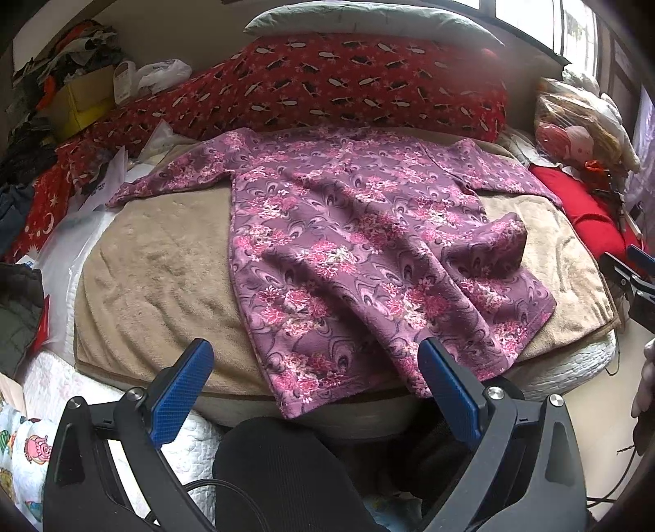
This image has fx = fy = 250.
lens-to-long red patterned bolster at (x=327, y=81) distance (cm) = 50
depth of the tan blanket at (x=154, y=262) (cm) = 30
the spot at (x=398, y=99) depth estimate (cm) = 52
